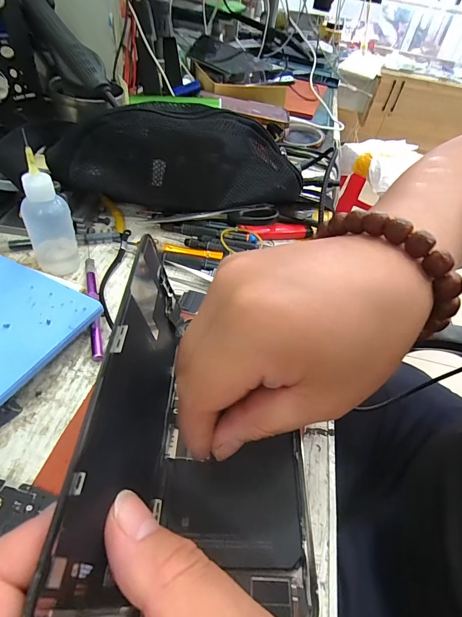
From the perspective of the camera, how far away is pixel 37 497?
180mm

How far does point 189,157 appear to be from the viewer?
0.342 meters

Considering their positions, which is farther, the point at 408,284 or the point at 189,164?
the point at 189,164

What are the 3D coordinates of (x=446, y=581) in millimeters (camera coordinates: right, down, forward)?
(160, 202, 241)

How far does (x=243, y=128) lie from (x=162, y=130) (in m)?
0.093

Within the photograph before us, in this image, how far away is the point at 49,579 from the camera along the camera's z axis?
0.083 metres

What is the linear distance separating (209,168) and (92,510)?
32.1 centimetres

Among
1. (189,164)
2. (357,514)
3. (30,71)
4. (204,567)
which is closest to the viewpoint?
(204,567)

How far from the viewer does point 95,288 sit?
29.6 cm

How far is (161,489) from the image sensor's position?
0.158 m

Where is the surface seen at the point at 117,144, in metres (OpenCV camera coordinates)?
(-0.107, -0.155, 0.318)

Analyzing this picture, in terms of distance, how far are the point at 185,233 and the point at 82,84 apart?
25.3cm

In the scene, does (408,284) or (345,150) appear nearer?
(408,284)

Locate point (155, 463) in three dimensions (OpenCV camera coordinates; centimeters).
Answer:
(-3.7, 7.6, 16.3)

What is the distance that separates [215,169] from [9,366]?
0.268 meters

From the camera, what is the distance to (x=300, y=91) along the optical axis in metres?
0.753

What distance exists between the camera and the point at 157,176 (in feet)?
1.130

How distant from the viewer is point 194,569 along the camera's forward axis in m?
0.101

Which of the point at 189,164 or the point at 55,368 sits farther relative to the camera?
the point at 189,164

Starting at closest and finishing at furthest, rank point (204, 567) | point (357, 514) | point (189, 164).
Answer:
1. point (204, 567)
2. point (189, 164)
3. point (357, 514)

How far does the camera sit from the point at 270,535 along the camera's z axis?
151mm

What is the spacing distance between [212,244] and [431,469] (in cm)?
29.2

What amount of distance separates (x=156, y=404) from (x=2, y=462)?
100mm
